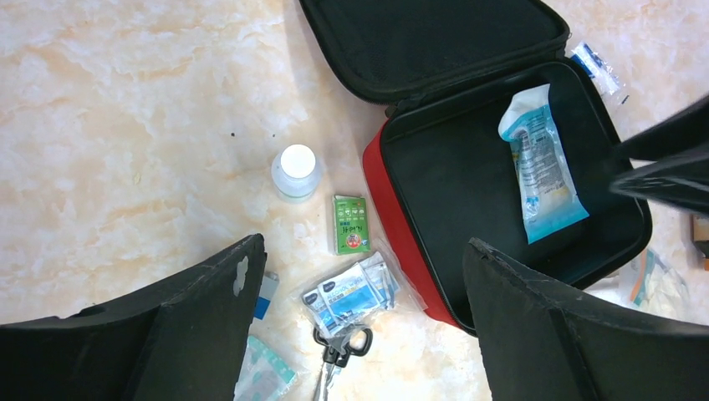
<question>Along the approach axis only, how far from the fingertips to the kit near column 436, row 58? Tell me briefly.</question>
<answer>Roughly 25.1 cm ahead of the tips.</answer>
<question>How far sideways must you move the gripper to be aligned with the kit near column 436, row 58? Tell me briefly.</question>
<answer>Around 7.4 cm right.</answer>
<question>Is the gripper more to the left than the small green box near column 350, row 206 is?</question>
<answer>No.</answer>
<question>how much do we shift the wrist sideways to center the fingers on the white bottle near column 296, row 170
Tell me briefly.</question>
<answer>Roughly 5.3 cm left.</answer>
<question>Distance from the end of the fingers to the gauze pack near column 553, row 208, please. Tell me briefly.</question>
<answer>Close to 36.4 cm.</answer>
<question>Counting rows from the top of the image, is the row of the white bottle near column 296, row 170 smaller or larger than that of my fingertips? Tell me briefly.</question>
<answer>The row number is smaller for the white bottle near column 296, row 170.</answer>
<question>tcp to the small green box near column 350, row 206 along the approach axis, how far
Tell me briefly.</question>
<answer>About 16.1 cm along the axis.</answer>
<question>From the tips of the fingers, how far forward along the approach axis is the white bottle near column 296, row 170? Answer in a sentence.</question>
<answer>That'd be 12.8 cm.</answer>
